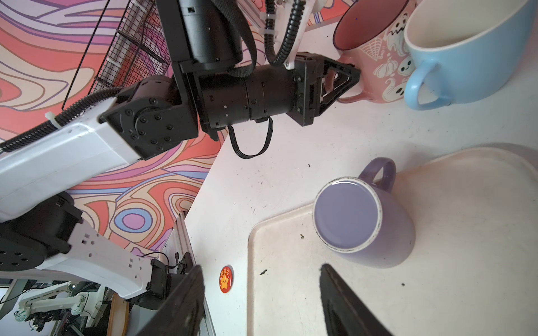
Operator: To move the beige tray @ <462, 287> off the picture by the shortest route, should it be slid right or left?
Robot: right
Operator: To stack the mug @ <471, 72> on top of the handle @ <380, 163>, which way across the picture must the mug @ <471, 72> be moved, right or left?
Robot: left
Operator: Trimming the image upward from its lower edge, which of the handle @ <380, 163> or the mug @ <471, 72> is the last to be trimmed off?
Robot: the mug
Operator: To stop the handle @ <380, 163> from being pushed sideways into the mug @ <471, 72>, which side of the handle @ <380, 163> should a stopper go on, right or left, as the camera sees it?
Robot: right
